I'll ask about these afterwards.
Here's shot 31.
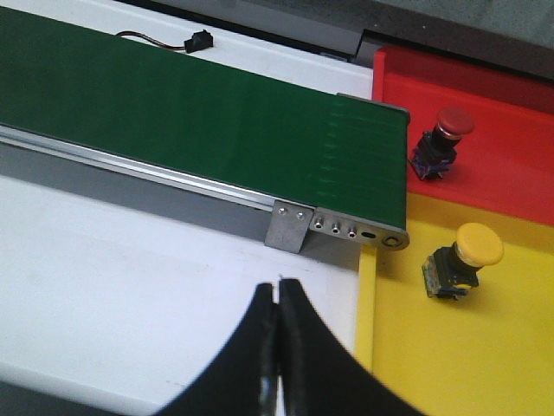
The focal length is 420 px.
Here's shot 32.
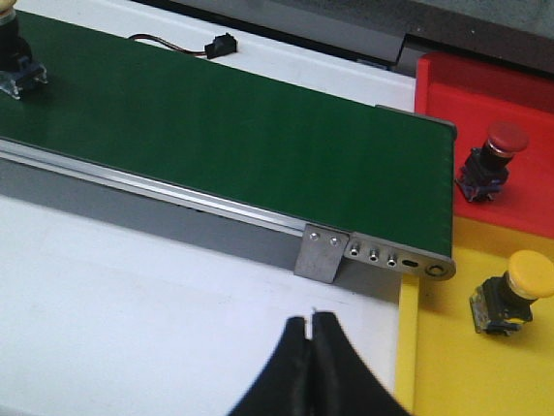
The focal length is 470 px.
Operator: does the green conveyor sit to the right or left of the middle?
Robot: Left.
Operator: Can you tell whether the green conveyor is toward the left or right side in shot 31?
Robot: Left.
